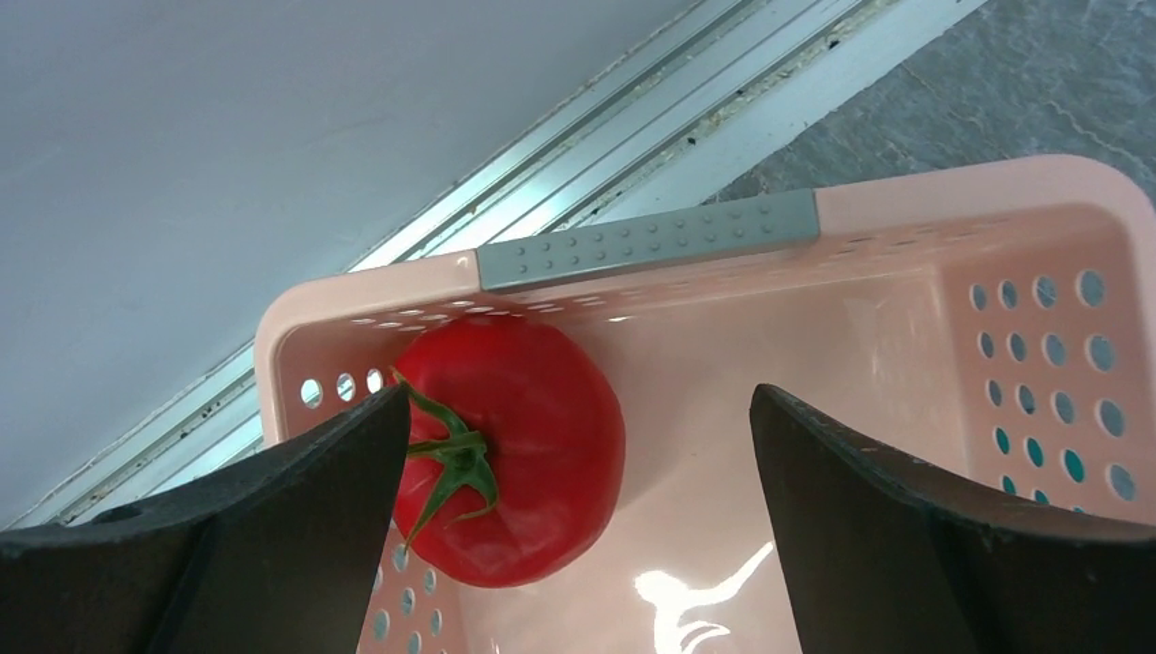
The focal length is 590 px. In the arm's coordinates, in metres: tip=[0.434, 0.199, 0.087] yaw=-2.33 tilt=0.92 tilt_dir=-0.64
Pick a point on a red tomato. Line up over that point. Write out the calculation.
Red tomato: at (525, 451)
Going straight down, the gripper lands at: (589, 397)
Error right in the picture ≈ -0.016 m
Error up in the picture ≈ -0.014 m
Picture right, in the arm's axes = (cos(yaw), sin(yaw)) = (cos(-2.33), sin(-2.33)) = (-0.688, -0.725)
Picture up, in the arm's axes = (-sin(yaw), cos(yaw)) = (0.725, -0.688)
Move = error right · picture right + error up · picture up = -0.016 · (-0.688, -0.725) + (-0.014) · (0.725, -0.688) = (0.001, 0.021) m
Target = tip + move = (0.434, 0.199) + (0.001, 0.021) = (0.435, 0.220) m
Distance to move = √(0.001² + 0.021²) = 0.021 m
Lined up to begin with (within 0.02 m)? 0.021 ≥ 0.02, so no
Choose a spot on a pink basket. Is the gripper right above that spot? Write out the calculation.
Pink basket: at (954, 354)
Going straight down, the gripper lands at: (589, 397)
Error right in the picture ≈ 0.114 m
Error up in the picture ≈ 0.010 m
Picture right, in the arm's axes = (cos(yaw), sin(yaw)) = (cos(-2.33), sin(-2.33)) = (-0.688, -0.725)
Picture up, in the arm's axes = (-sin(yaw), cos(yaw)) = (0.725, -0.688)
Move = error right · picture right + error up · picture up = 0.114 · (-0.688, -0.725) + 0.010 · (0.725, -0.688) = (-0.071, -0.090) m
Target = tip + move = (0.434, 0.199) + (-0.071, -0.090) = (0.363, 0.109) m
Distance to move = √((-0.071)² + (-0.090)²) = 0.115 m
Lined up (within 0.02 m)? 0.115 ≥ 0.02, so no
